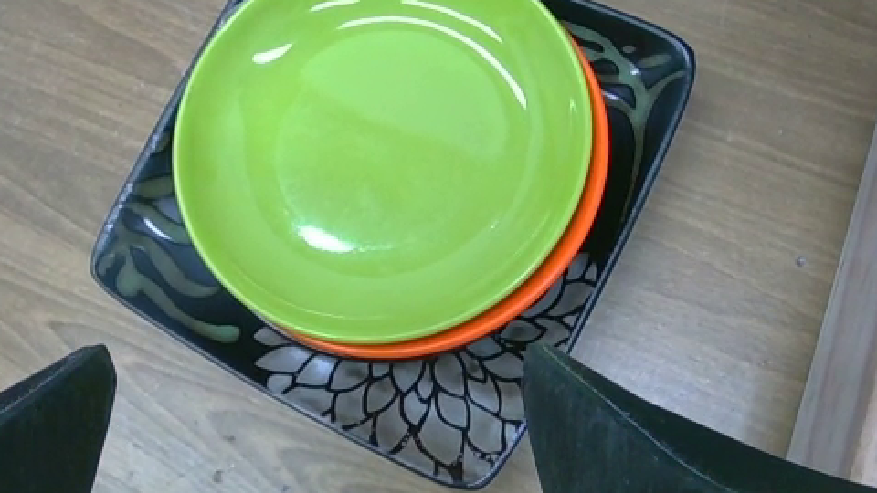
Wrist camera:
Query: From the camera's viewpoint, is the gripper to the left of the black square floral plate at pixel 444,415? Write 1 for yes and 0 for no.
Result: 1
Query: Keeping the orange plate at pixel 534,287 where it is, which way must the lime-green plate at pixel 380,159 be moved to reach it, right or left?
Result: right
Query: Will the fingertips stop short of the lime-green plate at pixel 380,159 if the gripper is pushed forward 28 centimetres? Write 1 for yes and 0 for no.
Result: 0
